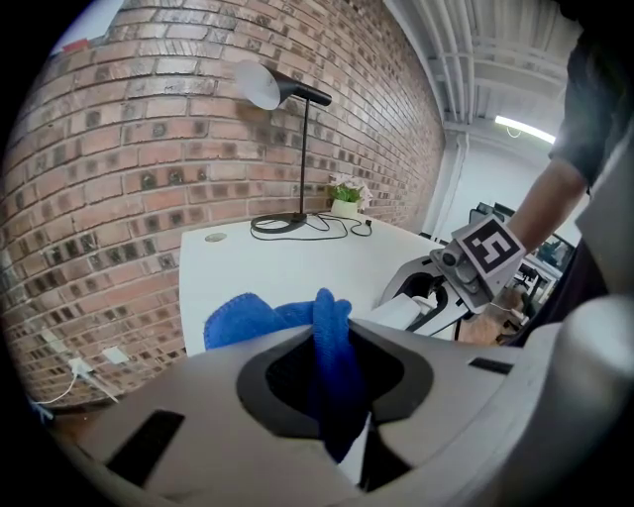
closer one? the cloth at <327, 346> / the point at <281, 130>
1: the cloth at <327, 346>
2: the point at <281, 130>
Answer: 1
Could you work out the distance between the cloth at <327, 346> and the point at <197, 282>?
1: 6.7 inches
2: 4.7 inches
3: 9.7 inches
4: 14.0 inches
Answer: 3
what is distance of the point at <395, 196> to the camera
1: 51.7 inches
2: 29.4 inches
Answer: 1
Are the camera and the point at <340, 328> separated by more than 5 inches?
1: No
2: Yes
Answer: 1
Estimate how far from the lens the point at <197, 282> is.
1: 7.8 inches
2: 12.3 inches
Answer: 1
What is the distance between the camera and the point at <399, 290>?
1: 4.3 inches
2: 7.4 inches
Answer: 2
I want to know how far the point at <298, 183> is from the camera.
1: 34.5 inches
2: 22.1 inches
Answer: 2
